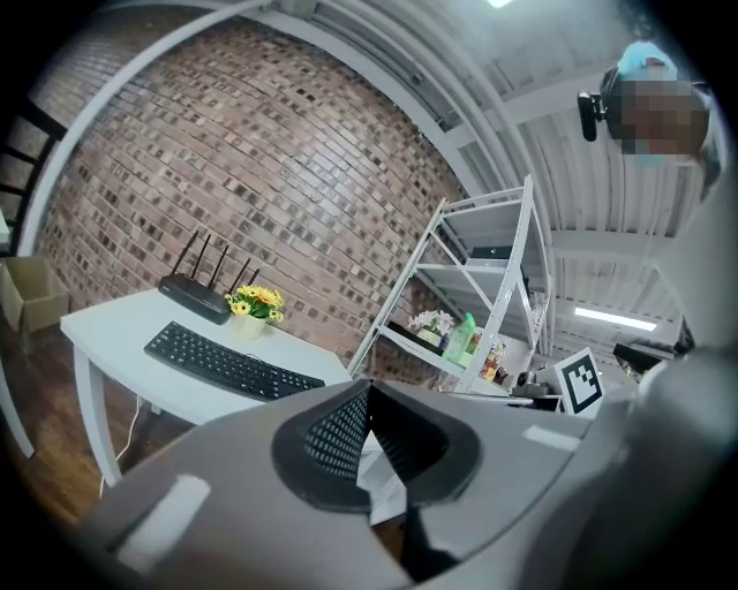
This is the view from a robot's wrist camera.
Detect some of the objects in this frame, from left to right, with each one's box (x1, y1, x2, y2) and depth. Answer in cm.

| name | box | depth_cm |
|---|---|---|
| yellow flower pot | [231, 315, 266, 340] | 50.1 |
| white metal shelf | [348, 176, 552, 398] | 50.7 |
| white flower plant | [408, 310, 454, 336] | 74.0 |
| yellow flower pot | [417, 328, 442, 347] | 78.5 |
| green plastic bottle | [442, 312, 476, 364] | 66.5 |

